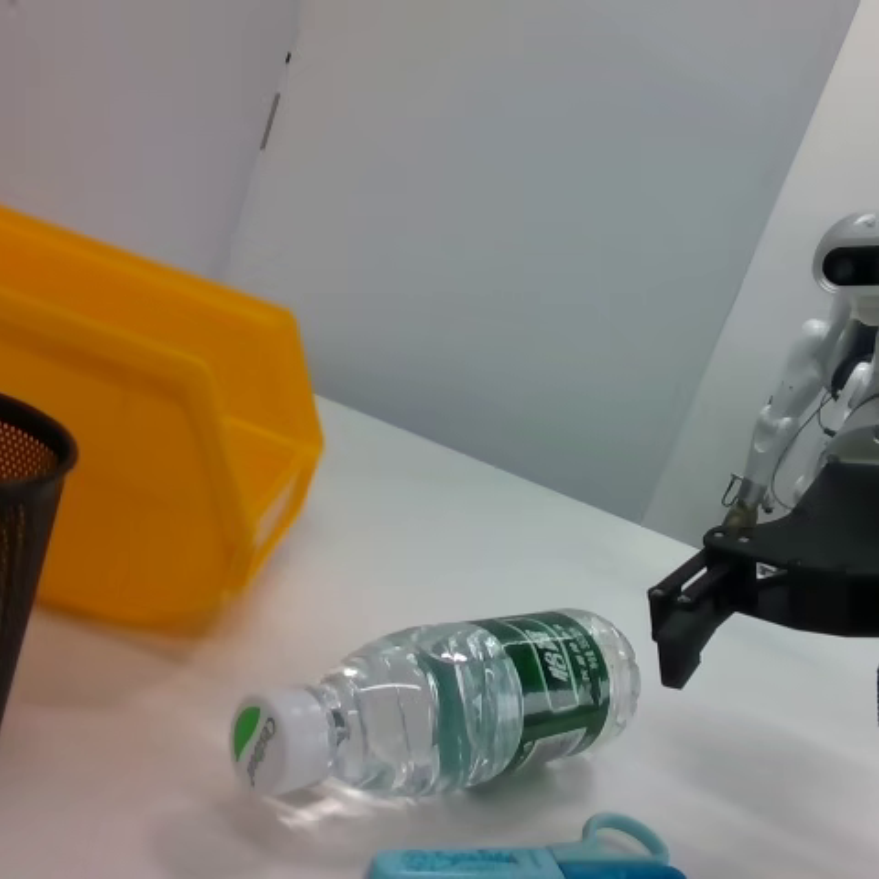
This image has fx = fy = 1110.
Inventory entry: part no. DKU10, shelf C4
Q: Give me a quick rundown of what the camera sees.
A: A clear plastic water bottle lies on its side on a white tabletop, with a light blue item at the bottom edge of the view. A yellow-orange plastic bin and part of a black mesh container are on the left. A black gripper-like part and a white robot show on the right, with plain pale walls behind.
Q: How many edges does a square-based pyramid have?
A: Eight edges
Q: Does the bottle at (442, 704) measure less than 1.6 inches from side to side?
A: no
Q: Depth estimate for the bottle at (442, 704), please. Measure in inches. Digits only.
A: 15.2
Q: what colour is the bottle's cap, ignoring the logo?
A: White
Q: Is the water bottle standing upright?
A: No, it's lying on its side.
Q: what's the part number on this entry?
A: The part number is DKU10.
